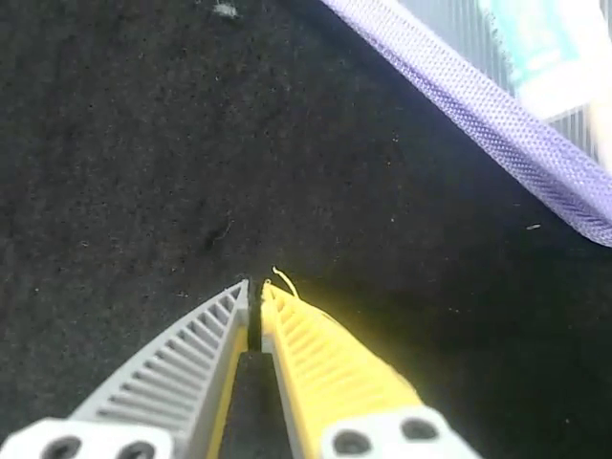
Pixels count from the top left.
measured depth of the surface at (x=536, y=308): 134 mm
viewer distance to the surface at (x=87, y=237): 144 mm
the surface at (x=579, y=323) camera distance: 133 mm
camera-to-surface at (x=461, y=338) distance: 134 mm
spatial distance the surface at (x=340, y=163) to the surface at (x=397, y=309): 50 mm
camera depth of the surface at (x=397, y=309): 135 mm
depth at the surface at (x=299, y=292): 138 mm
